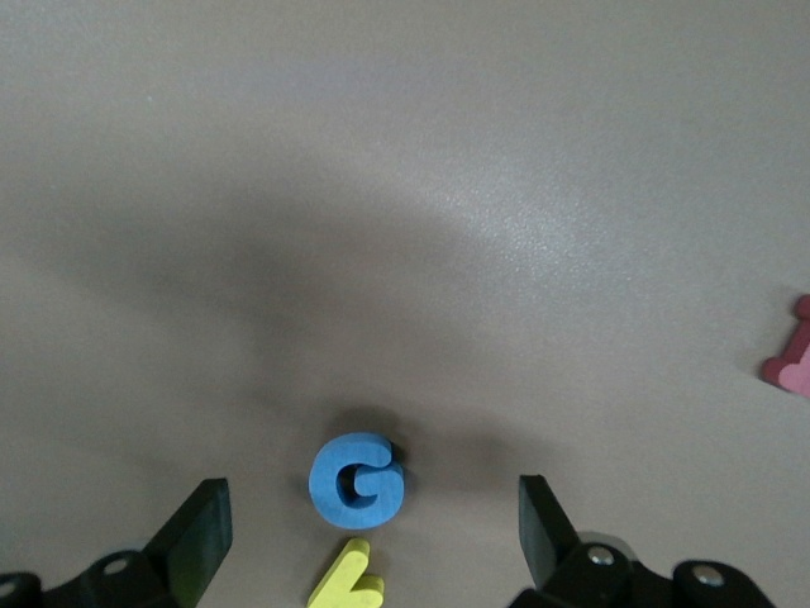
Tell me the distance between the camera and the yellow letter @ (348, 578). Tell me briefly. It's 16.6cm away.
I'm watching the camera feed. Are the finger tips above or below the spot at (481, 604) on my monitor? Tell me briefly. In the shot, the finger tips are above the spot at (481, 604).
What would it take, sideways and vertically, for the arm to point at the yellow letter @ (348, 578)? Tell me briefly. The move is 0.9cm to the left and 3.3cm down.
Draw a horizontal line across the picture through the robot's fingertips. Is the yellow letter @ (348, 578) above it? No.
